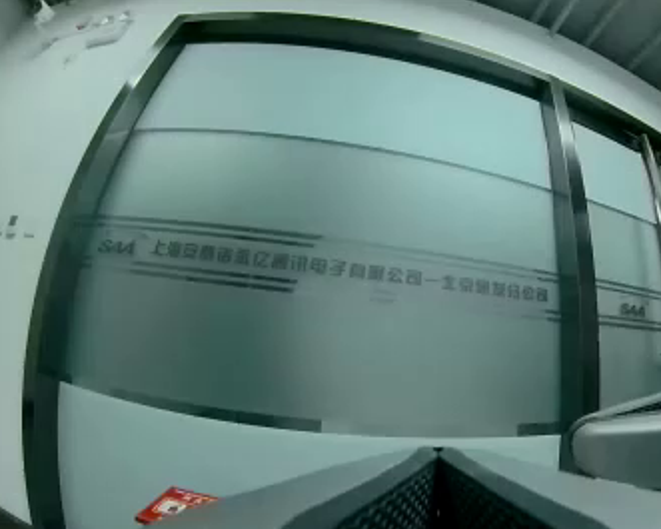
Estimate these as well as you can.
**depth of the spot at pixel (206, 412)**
The spot at pixel (206, 412) sits about 903 mm away.

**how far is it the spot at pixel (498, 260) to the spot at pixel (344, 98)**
Close to 886 mm.

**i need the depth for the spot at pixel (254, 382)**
I'd estimate 913 mm.

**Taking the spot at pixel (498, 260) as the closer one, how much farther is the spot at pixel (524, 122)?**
Looks like 164 mm.

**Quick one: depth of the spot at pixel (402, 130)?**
Maybe 1118 mm.

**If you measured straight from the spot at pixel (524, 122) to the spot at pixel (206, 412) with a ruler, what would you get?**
roughly 1659 mm

